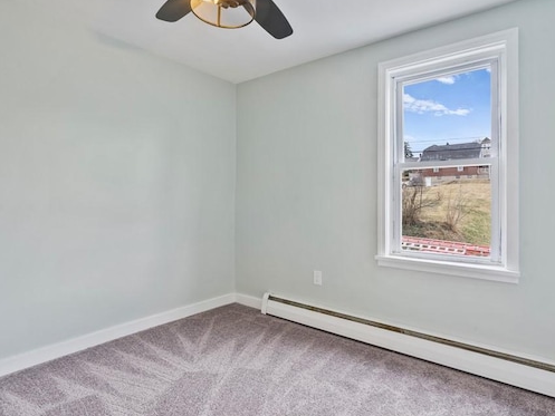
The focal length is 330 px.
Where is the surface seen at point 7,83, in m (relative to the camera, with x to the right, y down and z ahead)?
(-1.66, -0.77, 2.10)

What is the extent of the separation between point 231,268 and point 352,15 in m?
2.56

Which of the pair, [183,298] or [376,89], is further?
[183,298]

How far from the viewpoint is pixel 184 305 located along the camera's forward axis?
10.2 ft

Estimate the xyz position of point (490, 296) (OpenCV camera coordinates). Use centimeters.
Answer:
(136, 56, 203)

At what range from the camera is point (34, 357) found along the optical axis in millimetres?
2226

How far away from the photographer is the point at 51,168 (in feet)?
7.49

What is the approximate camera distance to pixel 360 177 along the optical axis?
262 cm

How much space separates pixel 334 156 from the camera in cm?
276

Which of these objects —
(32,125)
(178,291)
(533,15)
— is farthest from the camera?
(178,291)

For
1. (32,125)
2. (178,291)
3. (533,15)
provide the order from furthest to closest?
(178,291) → (32,125) → (533,15)

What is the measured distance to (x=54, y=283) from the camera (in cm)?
232

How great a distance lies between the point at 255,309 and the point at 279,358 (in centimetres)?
103

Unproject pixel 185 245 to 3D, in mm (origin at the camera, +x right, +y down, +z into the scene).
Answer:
(-844, 351, 3097)

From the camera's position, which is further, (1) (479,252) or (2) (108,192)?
(2) (108,192)

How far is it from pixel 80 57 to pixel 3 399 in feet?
7.15

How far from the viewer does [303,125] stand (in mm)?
2953

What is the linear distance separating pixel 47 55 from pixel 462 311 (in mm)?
3251

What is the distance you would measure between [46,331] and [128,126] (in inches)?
62.1

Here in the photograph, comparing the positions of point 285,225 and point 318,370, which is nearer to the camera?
point 318,370

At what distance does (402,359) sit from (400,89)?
6.50 ft

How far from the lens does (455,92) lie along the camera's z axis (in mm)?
2251

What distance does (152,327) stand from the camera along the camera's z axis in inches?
111
